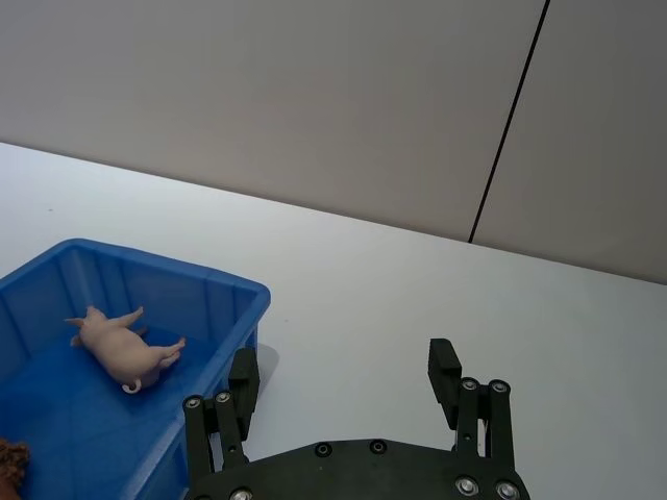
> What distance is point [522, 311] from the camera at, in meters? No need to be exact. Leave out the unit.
0.42
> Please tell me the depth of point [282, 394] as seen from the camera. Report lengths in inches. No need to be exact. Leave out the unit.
12
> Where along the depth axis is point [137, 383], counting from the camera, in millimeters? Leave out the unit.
286
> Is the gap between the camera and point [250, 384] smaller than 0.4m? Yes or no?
Yes.
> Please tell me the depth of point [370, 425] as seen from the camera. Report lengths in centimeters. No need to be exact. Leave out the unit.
30
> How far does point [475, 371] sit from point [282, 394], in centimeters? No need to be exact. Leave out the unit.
17
